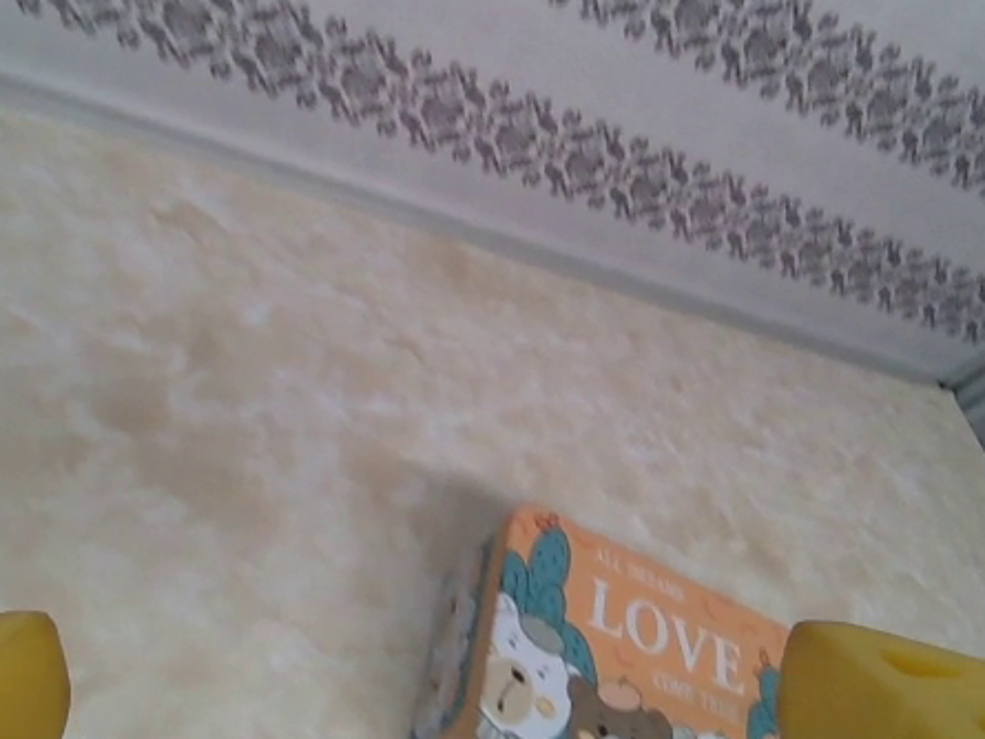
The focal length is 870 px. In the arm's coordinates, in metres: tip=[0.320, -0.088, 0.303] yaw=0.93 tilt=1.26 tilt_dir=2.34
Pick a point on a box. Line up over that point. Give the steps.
Box: at (594, 731)
Going straight down, the gripper lands: below the picture
Offset right in the picture: about 0.187 m
Offset up in the picture: about 0.093 m
Picture right, in the arm's axes = (cos(yaw), sin(yaw)) = (cos(0.93), sin(0.93)) = (0.598, 0.802)
Picture up, in the arm's axes = (-sin(yaw), cos(yaw)) = (-0.802, 0.598)
Move = offset right * picture right + offset up * picture up = 0.187 * (0.598, 0.802) + 0.093 * (-0.802, 0.598) = (0.037, 0.206) m
Goal = tip + move = (0.320, -0.088) + (0.037, 0.206) = (0.357, 0.118) m
Length of the move = sqrt(0.037^2 + 0.206^2) = 0.209 m
Lined up before the move (within 0.02 m)? 0.209 >= 0.02, so no
